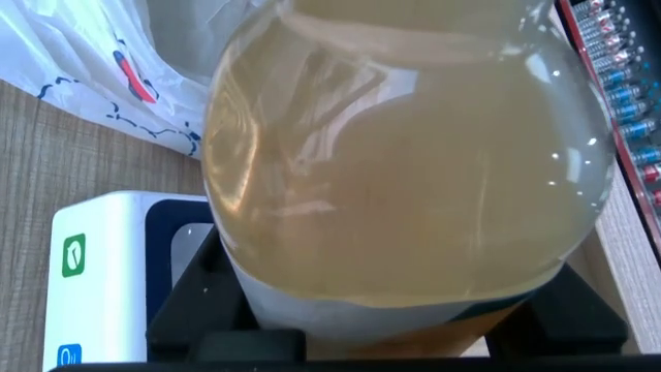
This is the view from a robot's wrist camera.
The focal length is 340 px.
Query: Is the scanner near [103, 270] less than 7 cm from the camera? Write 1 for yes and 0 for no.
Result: 0
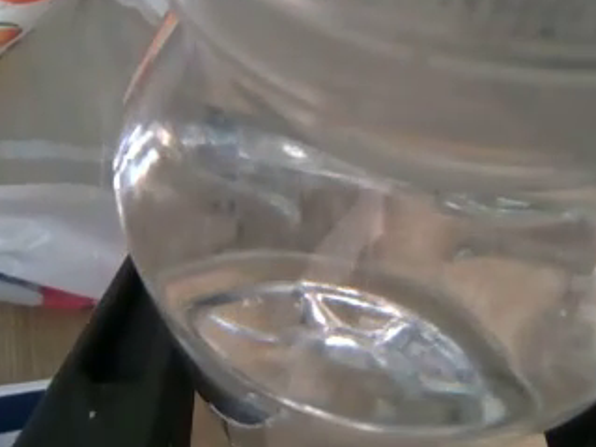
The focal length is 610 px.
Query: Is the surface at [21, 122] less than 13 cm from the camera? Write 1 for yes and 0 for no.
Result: 0
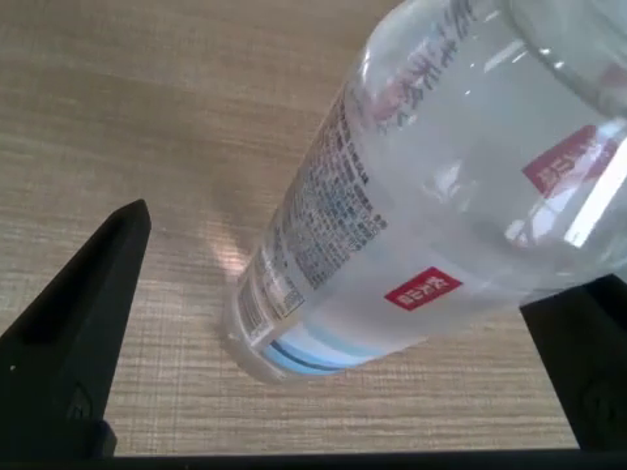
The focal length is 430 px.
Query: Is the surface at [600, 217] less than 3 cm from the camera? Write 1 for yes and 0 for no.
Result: 0
